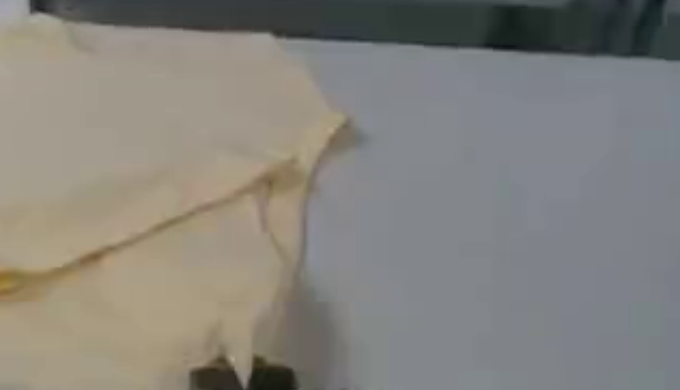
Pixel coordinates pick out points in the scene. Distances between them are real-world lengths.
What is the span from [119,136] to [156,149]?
27 millimetres

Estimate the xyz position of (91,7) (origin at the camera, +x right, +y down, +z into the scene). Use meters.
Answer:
(-0.504, -0.379, 1.398)

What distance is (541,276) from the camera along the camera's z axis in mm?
303

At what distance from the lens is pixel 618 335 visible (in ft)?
0.90

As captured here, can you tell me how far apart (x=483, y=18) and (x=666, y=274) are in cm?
116.5

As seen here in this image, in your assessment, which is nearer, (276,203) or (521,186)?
(276,203)

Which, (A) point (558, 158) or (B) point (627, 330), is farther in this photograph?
(A) point (558, 158)

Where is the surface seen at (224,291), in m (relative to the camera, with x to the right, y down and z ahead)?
(-0.045, 0.037, 0.271)

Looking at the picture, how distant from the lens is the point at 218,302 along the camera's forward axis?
0.26 meters

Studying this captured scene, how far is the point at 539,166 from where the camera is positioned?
392 mm

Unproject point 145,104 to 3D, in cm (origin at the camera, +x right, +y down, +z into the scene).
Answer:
(-11.7, -5.4, 41.7)

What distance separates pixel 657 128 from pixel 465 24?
3.317 feet

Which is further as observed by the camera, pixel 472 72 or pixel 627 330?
pixel 472 72

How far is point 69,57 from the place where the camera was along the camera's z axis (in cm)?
47.6

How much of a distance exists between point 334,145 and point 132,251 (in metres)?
0.14

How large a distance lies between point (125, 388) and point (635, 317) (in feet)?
0.63

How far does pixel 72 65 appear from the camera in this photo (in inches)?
18.12

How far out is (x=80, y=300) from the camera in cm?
25.7

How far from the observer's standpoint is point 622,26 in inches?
39.22

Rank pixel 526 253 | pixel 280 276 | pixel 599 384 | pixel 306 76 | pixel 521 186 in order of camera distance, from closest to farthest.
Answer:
pixel 599 384, pixel 280 276, pixel 526 253, pixel 521 186, pixel 306 76

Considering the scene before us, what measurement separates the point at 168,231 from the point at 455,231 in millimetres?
127

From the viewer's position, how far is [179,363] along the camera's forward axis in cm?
23.6

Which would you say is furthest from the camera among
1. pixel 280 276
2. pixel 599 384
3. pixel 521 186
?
pixel 521 186
